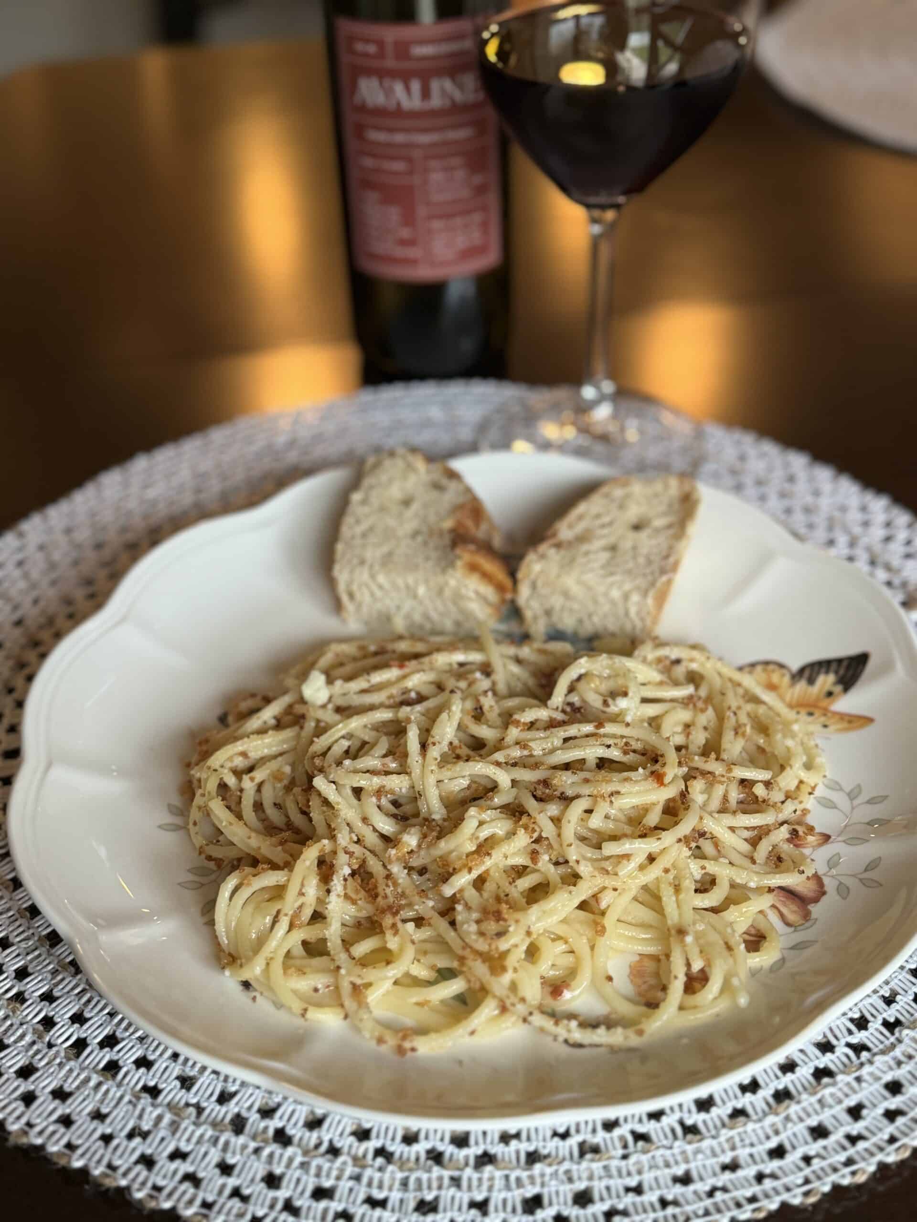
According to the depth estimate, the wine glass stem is 70cm from the camera.
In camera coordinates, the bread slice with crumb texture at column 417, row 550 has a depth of 63cm.
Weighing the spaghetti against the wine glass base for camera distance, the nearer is the spaghetti.
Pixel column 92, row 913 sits 52cm from the camera.
